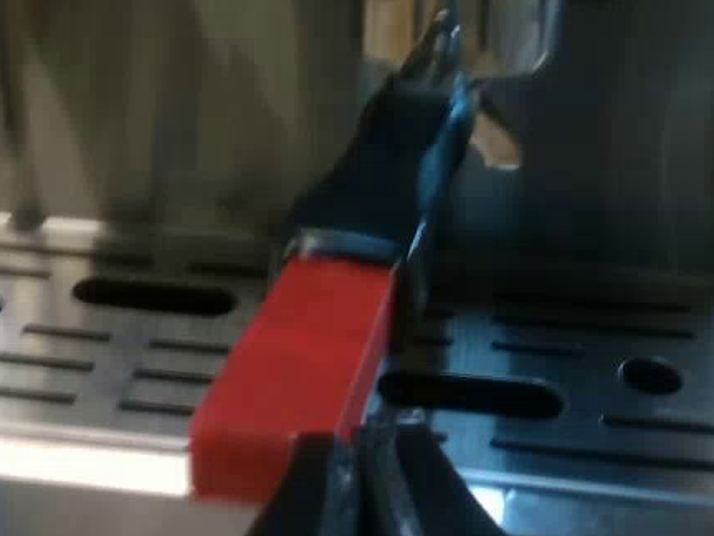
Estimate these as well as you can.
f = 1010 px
Pixel [273, 363] and pixel [106, 260]: which is further from the camera?
pixel [106, 260]
I'd like the distance from the camera to pixel [121, 88]. Use cm. Round it.
35
please estimate depth for pixel [671, 114]
Use cm. Round it.
33
What's the depth to pixel [319, 210]? Use cm. Round it.
19
In this picture, how far from the camera is pixel [490, 191]? Use cm. Round it.
35
What depth does the camera see pixel [417, 381] at? Use cm. Round it.
32
Roughly how far is pixel [106, 260] from pixel [671, 114] in the actual scene? Use cm. Round it.
20
